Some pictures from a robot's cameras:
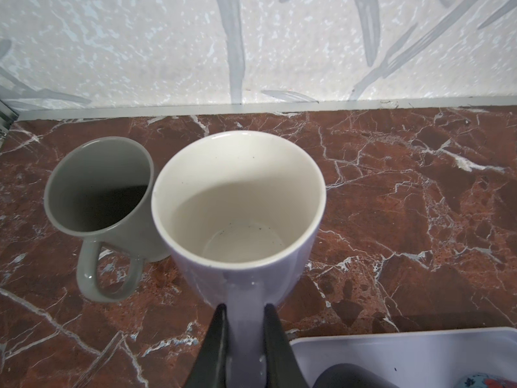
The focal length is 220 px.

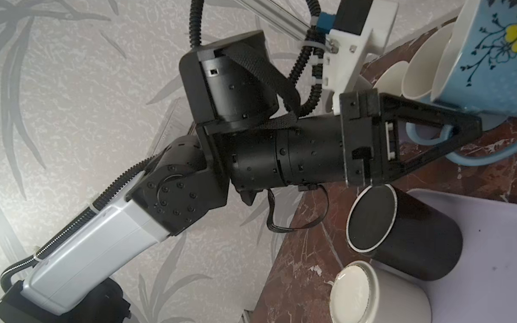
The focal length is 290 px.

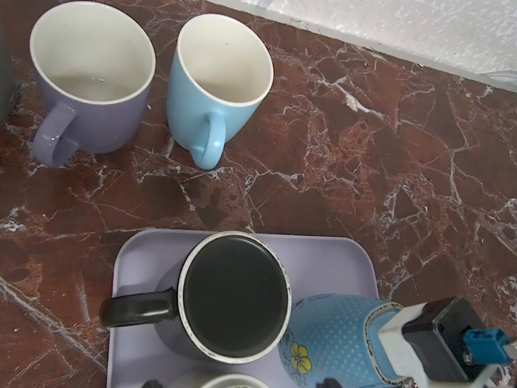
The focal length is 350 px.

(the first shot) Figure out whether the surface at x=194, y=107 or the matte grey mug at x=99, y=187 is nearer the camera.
the matte grey mug at x=99, y=187
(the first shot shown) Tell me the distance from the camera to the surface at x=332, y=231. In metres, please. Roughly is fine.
0.27 metres
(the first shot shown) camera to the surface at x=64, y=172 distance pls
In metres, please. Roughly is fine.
0.17 metres
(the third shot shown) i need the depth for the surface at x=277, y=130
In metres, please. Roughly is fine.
0.42 metres
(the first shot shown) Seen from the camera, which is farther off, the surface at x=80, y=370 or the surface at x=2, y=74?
the surface at x=2, y=74
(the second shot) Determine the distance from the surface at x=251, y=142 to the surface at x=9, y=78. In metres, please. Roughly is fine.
0.71 metres
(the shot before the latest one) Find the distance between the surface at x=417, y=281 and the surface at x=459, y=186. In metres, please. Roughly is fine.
0.12 metres
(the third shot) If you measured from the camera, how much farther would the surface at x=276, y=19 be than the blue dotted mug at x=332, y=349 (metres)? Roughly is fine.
0.24 metres
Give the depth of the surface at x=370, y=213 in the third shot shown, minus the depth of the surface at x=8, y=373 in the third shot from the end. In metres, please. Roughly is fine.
0.24 metres
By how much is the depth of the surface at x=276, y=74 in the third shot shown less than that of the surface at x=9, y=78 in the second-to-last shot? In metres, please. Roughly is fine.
0.24 metres
